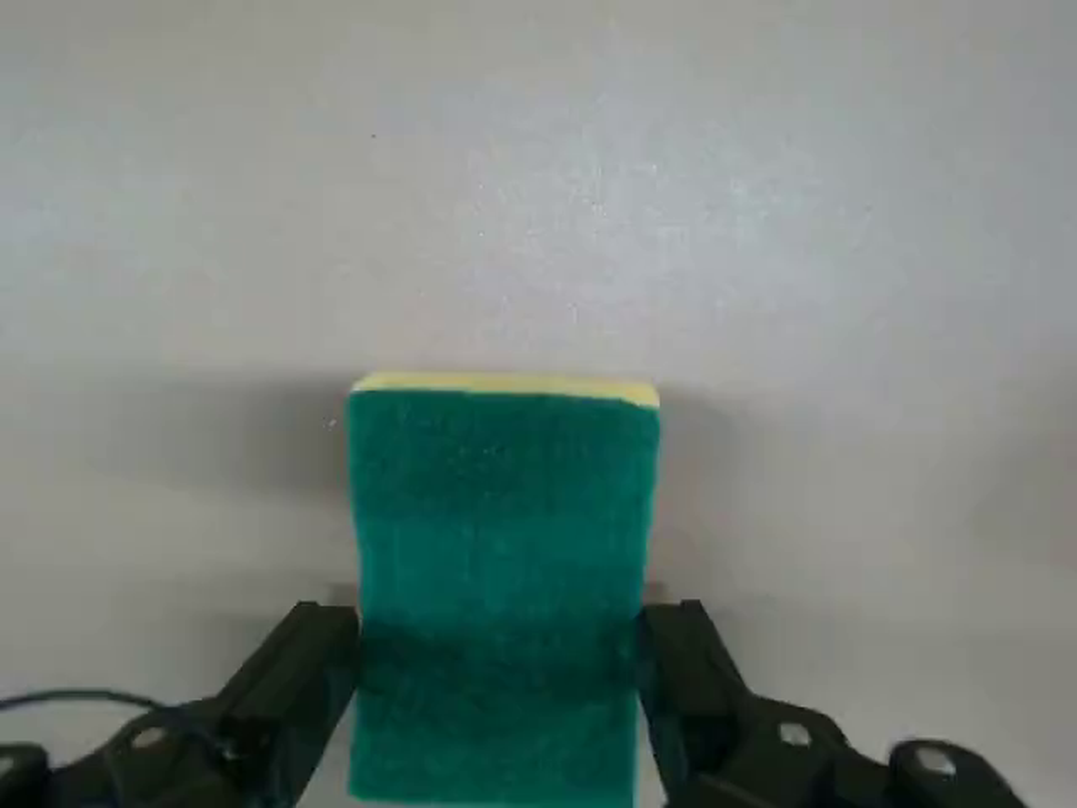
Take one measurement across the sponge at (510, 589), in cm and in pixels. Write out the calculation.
Actual size ≈ 6.2 cm
Edge pixels: (361, 586), (640, 593)
Size in the image = √((640 − 361)² + (593 − 586)²) = 279 px
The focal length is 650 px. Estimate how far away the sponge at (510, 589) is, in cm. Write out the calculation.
Depth = focal length × actual size ÷ size in the image = 650 × 6.2 ÷ 279 = 14.4 cm
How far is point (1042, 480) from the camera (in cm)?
16.7
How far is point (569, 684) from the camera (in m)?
0.146
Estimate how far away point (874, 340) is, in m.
0.163
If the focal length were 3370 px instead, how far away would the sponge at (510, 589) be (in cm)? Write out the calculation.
Depth = focal length × actual size ÷ size in the image = 3370 × 6.2 ÷ 279 = 74.9 cm
